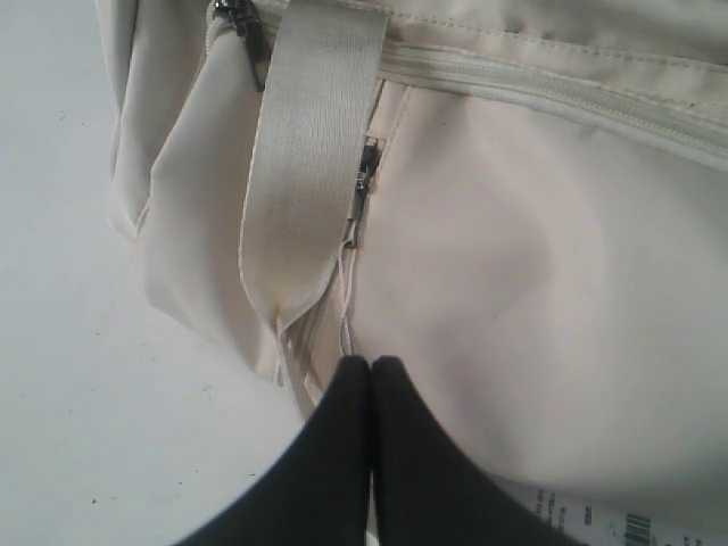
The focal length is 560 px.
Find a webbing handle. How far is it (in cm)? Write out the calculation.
Location: (308, 148)
Opposite edges: (251, 159), (355, 182)
Size in the image = √((355 - 251)² + (182 - 159)²) = 107 px
Actual size ≈ 3.7 cm
Distance from the camera = focal length · actual size / size in the image = 560 · 3.7 / 107 = 19.4 cm
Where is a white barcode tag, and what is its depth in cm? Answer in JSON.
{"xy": [603, 519], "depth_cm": 18.6}
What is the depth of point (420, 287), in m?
0.199
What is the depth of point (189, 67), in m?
0.228
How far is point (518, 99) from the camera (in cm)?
18.8
